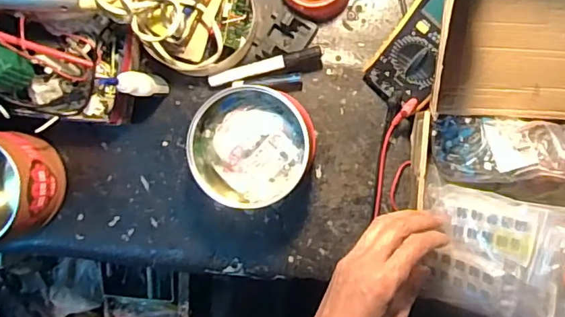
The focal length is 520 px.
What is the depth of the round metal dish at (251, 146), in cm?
59.0
